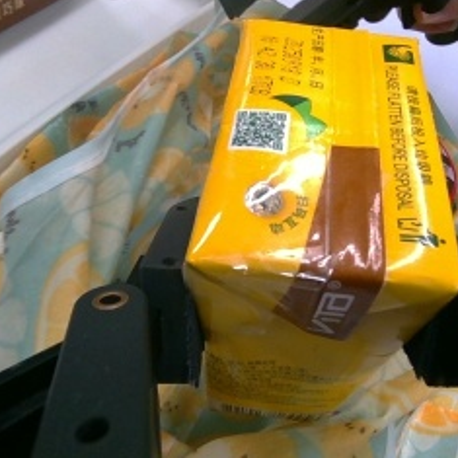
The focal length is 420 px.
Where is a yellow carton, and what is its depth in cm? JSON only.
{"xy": [324, 273], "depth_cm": 6.5}
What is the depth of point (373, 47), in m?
0.094
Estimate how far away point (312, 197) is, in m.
0.072
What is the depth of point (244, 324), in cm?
7.9
